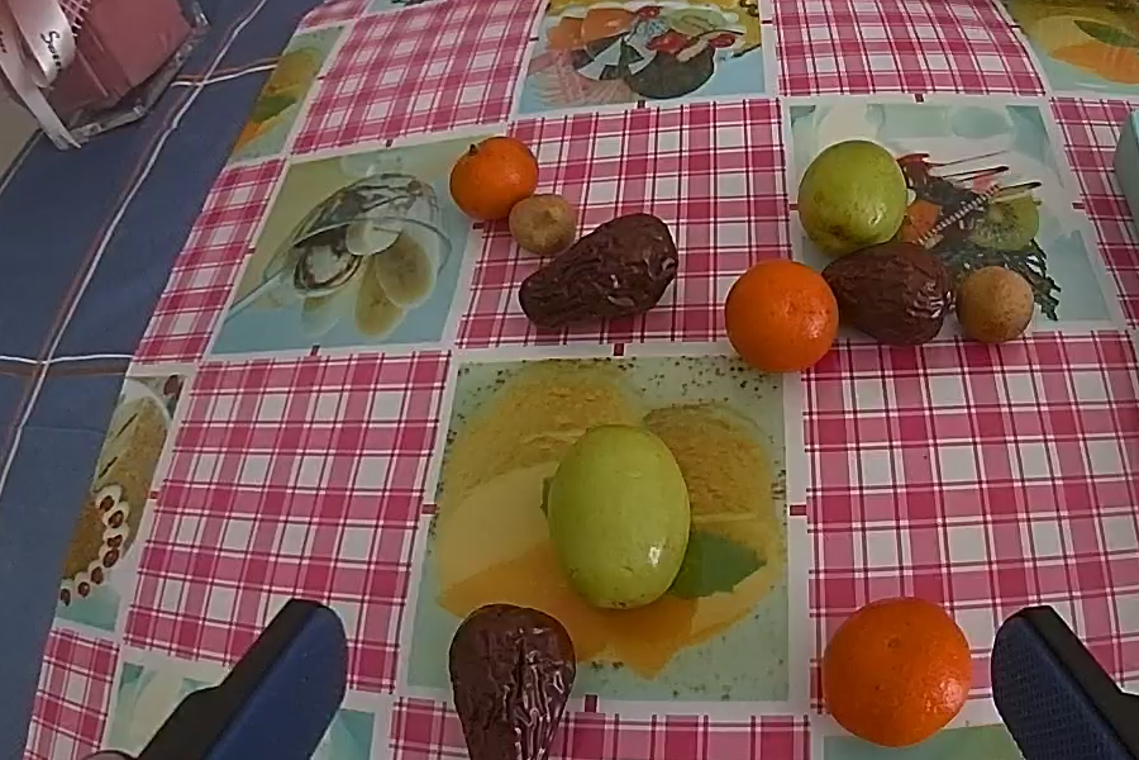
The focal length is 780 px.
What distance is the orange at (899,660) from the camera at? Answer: Roughly 17.5 centimetres from the viewpoint.
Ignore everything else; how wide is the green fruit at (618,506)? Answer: Around 3.9 centimetres across.
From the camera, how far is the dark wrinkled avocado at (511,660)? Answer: 18.7 centimetres or so.
